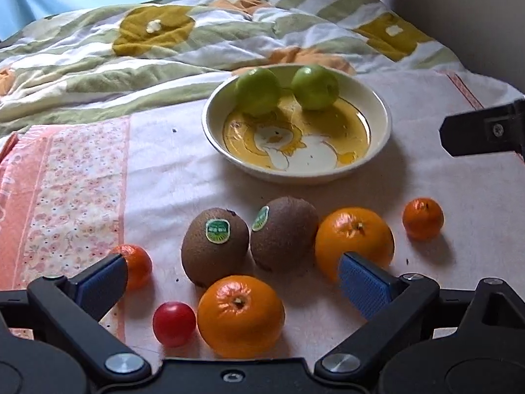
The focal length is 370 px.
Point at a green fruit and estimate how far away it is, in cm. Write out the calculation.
Position in the image: (316, 86)
Edge pixels: (314, 65), (316, 110)
Apparent size = √((316 - 314)² + (110 - 65)²) = 45 px
Physical size ≈ 5.1 cm
Depth = focal length · physical size / apparent size = 370 · 5.1 / 45 = 41.9 cm
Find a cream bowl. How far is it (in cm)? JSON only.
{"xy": [360, 95], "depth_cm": 40.9}
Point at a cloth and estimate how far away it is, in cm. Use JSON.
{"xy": [510, 236], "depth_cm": 27.5}
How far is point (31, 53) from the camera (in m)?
1.116
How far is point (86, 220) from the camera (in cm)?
34.1
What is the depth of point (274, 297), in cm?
23.6
